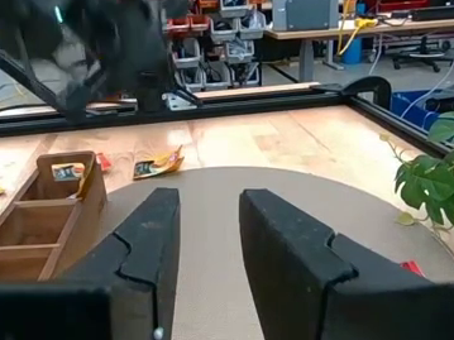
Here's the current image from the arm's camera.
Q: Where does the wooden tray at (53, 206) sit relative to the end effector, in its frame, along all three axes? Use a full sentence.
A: Relative to the jaws and in their own frame, the wooden tray is 127 millimeters to the left, 161 millimeters down and 258 millimeters forward.
